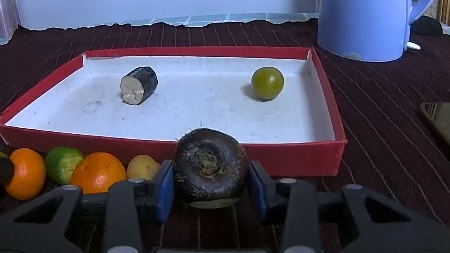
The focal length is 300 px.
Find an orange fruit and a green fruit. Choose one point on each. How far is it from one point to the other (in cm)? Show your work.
Orange fruit: at (99, 170), depth ≈ 19.2 cm
Green fruit: at (267, 80), depth ≈ 30.0 cm
Difference in the image plane ≈ 14.9 cm
Depth difference = 30.0 − 19.2 = 10.8 cm
Distance = √(difference in the image plane² + depth difference²) = √(14.9² + 10.8²) = 18.4 cm
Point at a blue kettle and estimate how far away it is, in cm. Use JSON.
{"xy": [367, 12], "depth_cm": 37.7}
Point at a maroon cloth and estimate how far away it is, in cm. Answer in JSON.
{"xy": [394, 155], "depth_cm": 21.6}
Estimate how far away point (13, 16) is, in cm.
109.7
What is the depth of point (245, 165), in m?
0.133
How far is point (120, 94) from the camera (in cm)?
35.2
